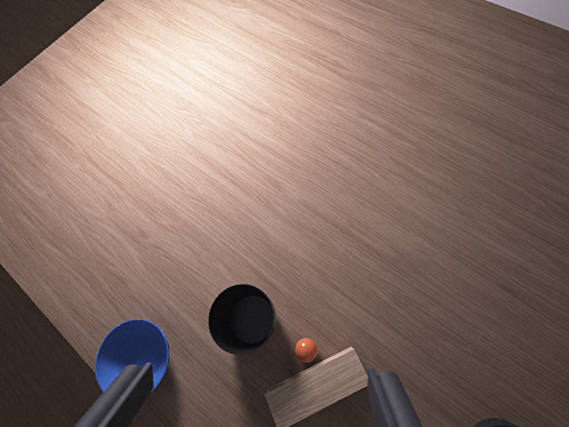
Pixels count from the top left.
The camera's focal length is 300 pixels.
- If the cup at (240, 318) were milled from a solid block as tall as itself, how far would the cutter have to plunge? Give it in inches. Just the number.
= 3.1
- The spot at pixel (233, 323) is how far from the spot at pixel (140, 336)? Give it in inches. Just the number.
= 6.1
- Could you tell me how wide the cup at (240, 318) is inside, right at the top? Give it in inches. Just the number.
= 3.5
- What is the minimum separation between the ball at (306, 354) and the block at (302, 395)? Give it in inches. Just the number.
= 0.3
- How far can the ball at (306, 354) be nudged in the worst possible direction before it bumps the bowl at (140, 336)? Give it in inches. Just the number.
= 7.4
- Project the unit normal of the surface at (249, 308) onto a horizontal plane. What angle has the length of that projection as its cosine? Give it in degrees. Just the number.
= 90
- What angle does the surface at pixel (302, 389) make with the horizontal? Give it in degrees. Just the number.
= 0
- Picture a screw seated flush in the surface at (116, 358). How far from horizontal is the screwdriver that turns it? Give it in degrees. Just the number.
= 40
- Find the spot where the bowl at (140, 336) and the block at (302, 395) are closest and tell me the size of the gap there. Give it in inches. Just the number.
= 5.9
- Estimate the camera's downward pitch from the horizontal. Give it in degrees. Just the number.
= 69
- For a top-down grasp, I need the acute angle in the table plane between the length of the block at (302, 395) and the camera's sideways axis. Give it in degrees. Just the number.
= 25
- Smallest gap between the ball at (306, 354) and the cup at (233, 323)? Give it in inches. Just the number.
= 1.6
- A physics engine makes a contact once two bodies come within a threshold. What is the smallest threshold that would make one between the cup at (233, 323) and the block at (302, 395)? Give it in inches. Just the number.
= 2.2
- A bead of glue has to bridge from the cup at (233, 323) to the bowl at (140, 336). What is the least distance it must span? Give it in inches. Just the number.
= 3.1
